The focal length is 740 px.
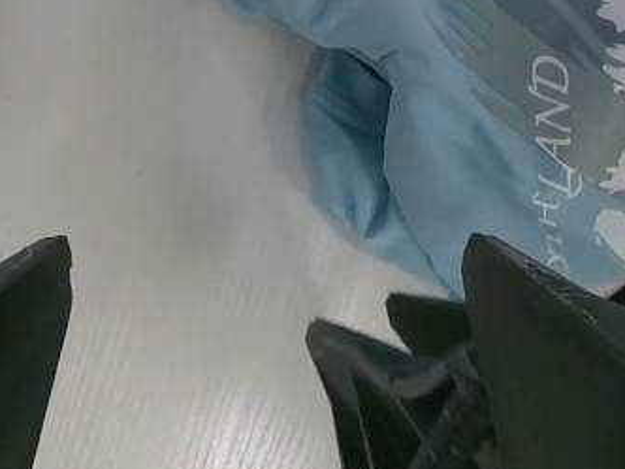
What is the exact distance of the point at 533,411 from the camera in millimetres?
117

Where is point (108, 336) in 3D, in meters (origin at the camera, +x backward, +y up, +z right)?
(-0.319, -0.044, -0.089)

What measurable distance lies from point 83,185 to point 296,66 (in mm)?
110

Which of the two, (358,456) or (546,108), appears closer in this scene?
(358,456)

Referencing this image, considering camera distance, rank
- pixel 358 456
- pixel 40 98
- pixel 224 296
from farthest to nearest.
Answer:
pixel 224 296, pixel 40 98, pixel 358 456

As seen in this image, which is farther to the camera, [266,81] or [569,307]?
[266,81]

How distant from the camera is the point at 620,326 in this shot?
0.333ft

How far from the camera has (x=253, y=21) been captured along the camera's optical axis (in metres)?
0.326

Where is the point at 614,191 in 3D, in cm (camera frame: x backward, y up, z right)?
(-33.7, 2.0, 13.6)

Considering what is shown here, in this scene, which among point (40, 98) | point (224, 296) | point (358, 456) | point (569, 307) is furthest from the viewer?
point (224, 296)

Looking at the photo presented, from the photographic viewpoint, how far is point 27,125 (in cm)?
29.7

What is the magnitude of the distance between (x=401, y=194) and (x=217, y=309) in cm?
9.7

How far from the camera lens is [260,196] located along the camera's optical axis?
0.337 meters

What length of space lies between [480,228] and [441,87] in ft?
0.224

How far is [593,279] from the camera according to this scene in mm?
390

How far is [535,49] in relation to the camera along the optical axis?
1.023 feet

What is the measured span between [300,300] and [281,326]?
15 millimetres

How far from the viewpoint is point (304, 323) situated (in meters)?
0.351

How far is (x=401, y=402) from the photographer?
208mm

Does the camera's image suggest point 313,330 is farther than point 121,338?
No

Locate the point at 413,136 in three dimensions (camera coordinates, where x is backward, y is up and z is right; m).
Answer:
(-0.304, 0.041, 0.041)

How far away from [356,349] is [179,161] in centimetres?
12.9

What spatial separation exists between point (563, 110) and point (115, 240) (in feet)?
0.656
